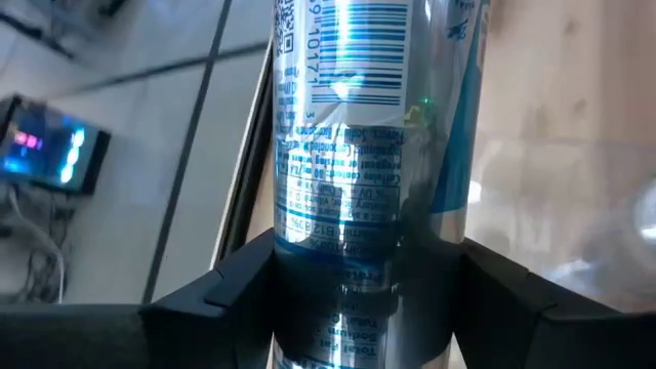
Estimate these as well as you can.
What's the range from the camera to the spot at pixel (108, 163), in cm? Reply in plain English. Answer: It's 226.0 cm away.
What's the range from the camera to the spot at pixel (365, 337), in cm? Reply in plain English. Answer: It's 7.7 cm away.
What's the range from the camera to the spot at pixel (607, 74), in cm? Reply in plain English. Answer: It's 25.9 cm away.
